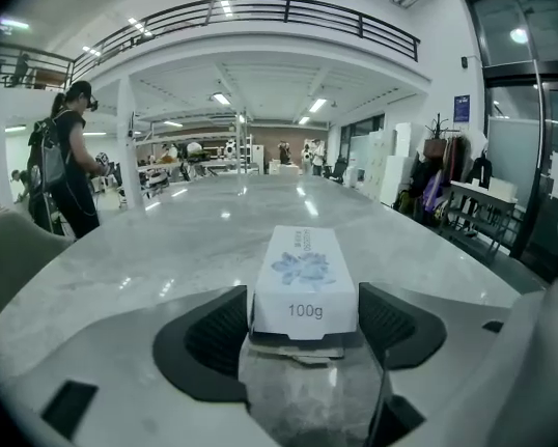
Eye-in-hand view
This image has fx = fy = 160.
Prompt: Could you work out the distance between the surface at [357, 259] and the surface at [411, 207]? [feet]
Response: ~9.6 feet.

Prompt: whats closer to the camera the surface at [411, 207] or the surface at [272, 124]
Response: The surface at [411, 207].

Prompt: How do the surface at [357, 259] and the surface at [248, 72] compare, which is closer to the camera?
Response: The surface at [357, 259].

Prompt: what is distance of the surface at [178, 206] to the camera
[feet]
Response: ~1.2 feet.

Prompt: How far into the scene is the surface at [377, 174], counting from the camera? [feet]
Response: ~9.7 feet.

